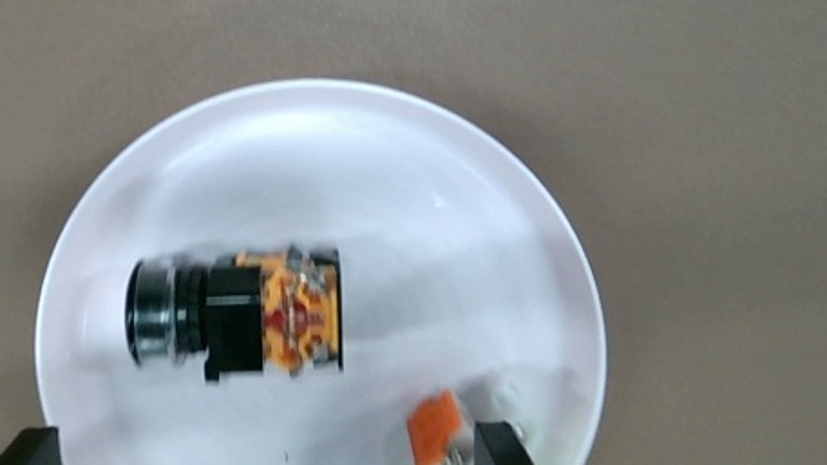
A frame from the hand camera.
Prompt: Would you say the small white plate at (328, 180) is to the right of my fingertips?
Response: yes

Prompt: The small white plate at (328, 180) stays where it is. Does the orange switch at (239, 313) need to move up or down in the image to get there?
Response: up

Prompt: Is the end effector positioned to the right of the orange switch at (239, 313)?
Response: yes

